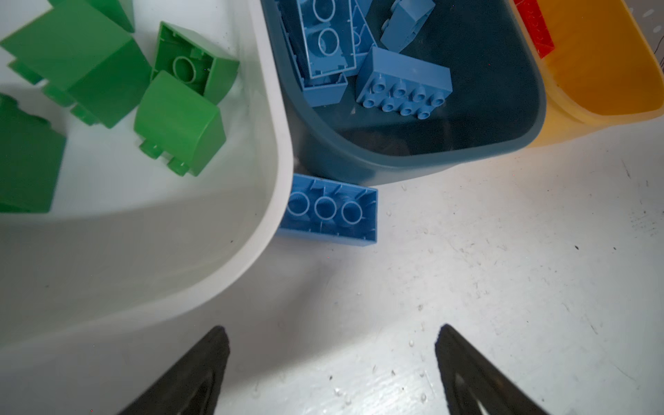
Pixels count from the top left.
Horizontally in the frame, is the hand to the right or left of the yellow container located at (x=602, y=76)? left
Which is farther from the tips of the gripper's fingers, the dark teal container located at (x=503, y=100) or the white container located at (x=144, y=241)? dark teal container
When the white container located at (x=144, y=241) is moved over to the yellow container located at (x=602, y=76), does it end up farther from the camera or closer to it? farther
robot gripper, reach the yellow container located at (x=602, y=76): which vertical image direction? up
